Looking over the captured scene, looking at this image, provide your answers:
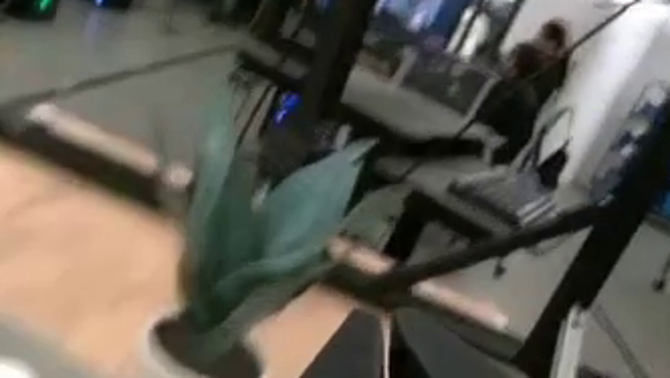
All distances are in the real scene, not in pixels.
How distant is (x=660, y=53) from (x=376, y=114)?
11.137ft

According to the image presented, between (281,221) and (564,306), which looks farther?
(564,306)

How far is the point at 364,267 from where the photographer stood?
839 millimetres

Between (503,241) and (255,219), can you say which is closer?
(255,219)

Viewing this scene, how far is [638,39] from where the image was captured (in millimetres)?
4058

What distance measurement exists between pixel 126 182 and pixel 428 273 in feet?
1.261

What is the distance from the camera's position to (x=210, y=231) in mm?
400

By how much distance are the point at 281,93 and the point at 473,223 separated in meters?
0.485

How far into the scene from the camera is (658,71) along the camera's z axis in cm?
407.0

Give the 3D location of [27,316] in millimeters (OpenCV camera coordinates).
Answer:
(-241, 99, 500)

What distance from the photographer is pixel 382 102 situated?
1472 mm

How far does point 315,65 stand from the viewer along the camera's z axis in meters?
0.725

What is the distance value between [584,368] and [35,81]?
3380mm

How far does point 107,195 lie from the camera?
0.763 meters

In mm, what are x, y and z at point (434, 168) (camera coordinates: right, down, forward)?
(210, -42, 1391)

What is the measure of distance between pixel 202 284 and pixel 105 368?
0.147m

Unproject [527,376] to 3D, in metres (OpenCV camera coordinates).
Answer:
(0.235, 0.229, 0.793)

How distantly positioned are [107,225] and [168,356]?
0.320 metres

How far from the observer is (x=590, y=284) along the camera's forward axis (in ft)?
2.533

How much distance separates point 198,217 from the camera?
1.312 feet
